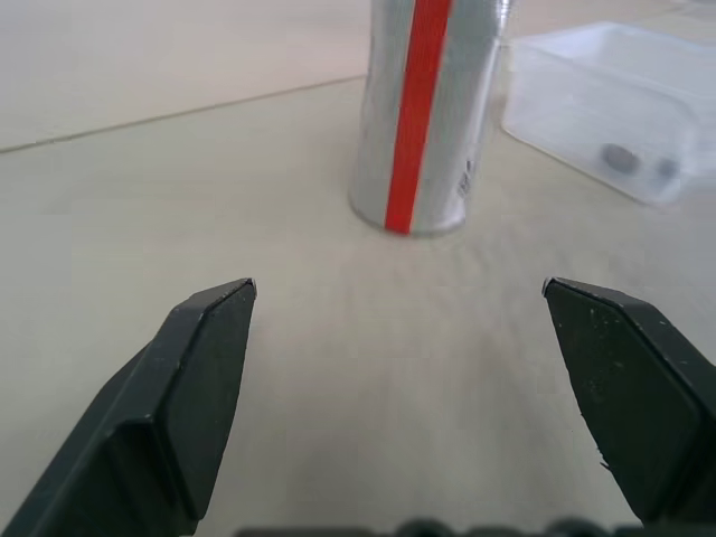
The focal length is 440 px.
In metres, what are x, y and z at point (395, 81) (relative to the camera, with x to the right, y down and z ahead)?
(0.010, -0.066, 0.156)

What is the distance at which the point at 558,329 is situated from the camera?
0.323 ft

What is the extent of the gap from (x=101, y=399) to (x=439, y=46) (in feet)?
0.453

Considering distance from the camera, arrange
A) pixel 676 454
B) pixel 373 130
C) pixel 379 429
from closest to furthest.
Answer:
pixel 676 454 → pixel 379 429 → pixel 373 130

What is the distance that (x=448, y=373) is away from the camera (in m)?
0.138

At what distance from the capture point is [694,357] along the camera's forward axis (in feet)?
0.216

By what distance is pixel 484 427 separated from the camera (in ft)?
0.404

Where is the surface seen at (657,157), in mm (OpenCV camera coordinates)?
(157, -59, 235)

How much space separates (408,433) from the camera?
12.2 centimetres

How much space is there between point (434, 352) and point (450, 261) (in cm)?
4.9

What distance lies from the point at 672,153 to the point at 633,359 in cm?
21.1

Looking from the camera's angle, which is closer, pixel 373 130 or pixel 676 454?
pixel 676 454

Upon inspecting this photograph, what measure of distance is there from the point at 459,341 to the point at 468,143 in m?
0.076

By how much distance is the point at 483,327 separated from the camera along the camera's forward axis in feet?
0.506

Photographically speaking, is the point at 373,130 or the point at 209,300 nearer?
the point at 209,300

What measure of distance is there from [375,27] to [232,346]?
0.412 feet

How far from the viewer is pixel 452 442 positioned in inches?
4.75

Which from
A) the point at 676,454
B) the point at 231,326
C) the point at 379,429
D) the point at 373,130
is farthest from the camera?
the point at 373,130

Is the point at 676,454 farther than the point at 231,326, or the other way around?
the point at 231,326

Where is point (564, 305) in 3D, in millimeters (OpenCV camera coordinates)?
(44, 9, 97)

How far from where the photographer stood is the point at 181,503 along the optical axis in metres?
0.066

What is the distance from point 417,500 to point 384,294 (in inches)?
2.91

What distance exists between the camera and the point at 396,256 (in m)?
0.181
